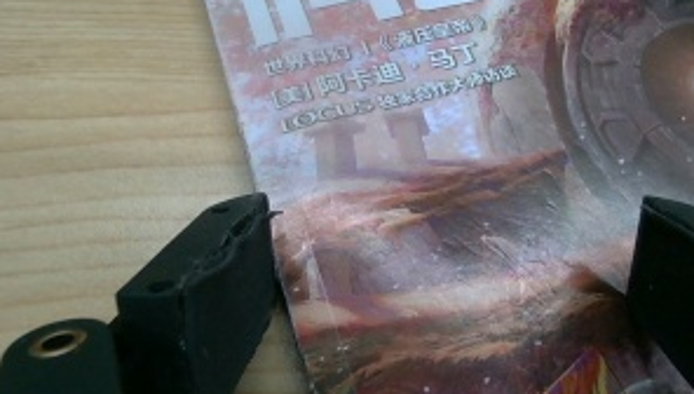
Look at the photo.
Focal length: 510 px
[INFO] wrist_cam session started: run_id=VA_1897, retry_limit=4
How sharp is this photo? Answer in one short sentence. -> The photo is rather soft and grainy, with small printed text looking blurry.
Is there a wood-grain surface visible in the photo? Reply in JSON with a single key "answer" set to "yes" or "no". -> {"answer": "yes"}
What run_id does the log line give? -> VA_1897
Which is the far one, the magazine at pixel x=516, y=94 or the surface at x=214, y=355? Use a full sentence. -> Between the magazine at pixel x=516, y=94 and the surface at x=214, y=355, the greater distance from the camera belongs to the magazine at pixel x=516, y=94.
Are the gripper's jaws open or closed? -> Open
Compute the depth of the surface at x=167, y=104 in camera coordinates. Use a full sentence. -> The z-distance from the camera to the surface at x=167, y=104 is 13.1cm.
